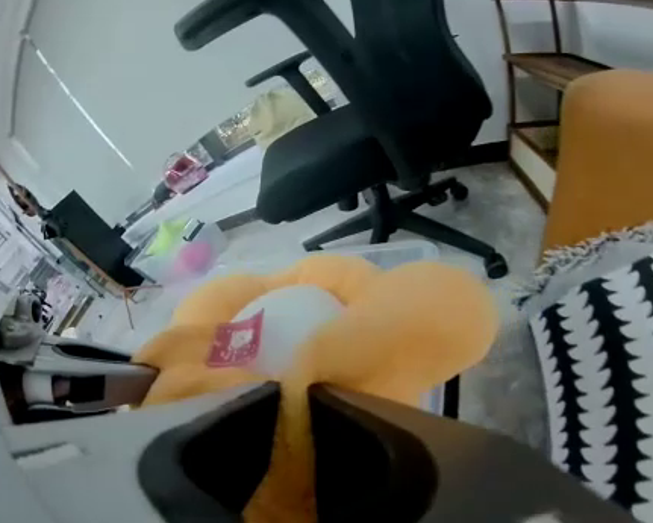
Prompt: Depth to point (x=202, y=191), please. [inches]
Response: 53.8 in or so.

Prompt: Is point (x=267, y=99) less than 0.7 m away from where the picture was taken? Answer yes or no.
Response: no

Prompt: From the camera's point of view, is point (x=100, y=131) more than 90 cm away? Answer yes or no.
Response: yes

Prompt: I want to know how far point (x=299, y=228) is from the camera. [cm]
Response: Roughly 119.1 cm.

